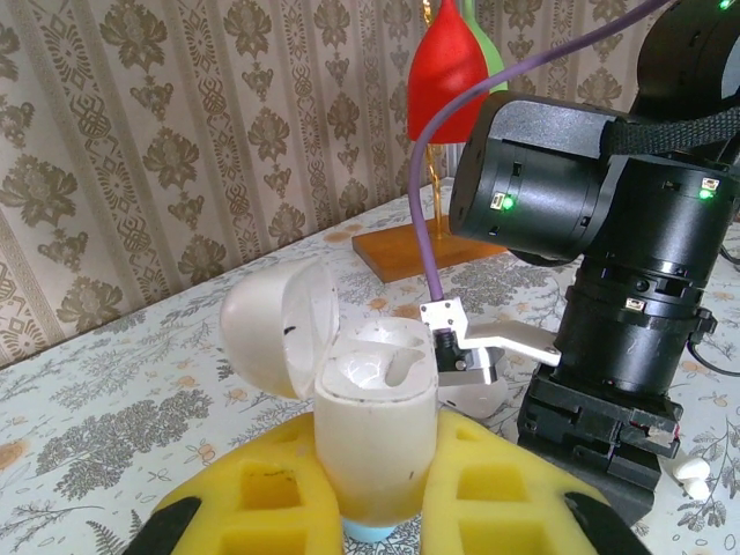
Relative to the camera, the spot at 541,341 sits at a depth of 9 inches.
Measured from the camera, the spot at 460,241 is 24 inches away.
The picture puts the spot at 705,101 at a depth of 7 inches.
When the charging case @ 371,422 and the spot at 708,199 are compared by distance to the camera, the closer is the charging case @ 371,422.
